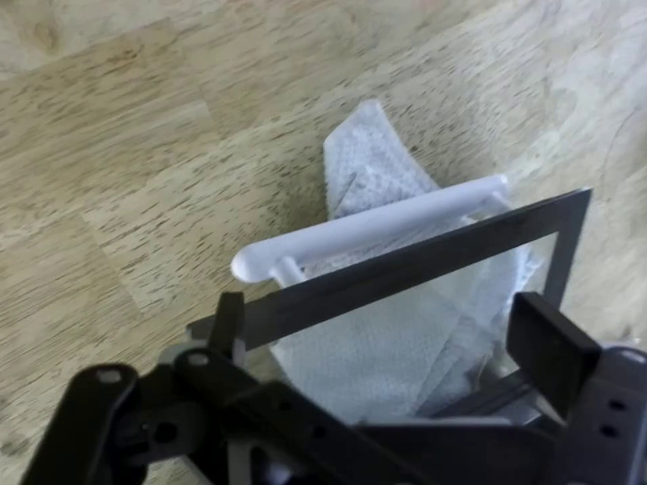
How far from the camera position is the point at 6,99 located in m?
0.201

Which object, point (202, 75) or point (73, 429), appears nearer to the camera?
point (73, 429)

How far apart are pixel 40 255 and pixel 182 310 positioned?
77mm

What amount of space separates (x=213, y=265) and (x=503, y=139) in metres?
0.229

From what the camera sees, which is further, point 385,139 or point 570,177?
point 570,177

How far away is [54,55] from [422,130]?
21.5 cm

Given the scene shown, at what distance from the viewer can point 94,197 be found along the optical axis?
0.748ft

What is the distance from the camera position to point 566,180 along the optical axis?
0.414 metres

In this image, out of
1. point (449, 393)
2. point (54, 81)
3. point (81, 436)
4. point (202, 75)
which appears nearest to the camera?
point (81, 436)

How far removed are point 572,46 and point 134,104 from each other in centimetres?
32.2

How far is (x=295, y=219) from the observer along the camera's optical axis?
0.290m

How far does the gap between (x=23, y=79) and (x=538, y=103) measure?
33.5cm

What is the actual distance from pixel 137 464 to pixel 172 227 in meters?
0.159

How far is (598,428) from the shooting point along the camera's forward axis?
0.088 metres

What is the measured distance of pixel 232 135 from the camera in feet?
0.844

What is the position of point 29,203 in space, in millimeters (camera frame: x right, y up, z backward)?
(-133, 18, -214)

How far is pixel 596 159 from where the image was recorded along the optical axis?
1.403 ft

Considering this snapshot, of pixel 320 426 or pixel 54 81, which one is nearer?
pixel 320 426

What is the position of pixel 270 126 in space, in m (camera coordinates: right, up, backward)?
(-0.029, 0.063, -0.268)

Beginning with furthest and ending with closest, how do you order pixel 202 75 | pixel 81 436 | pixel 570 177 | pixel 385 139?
1. pixel 570 177
2. pixel 385 139
3. pixel 202 75
4. pixel 81 436

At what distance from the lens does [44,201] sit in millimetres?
217

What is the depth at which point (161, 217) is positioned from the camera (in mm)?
247

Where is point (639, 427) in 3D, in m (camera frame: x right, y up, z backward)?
(0.054, -0.032, -0.090)
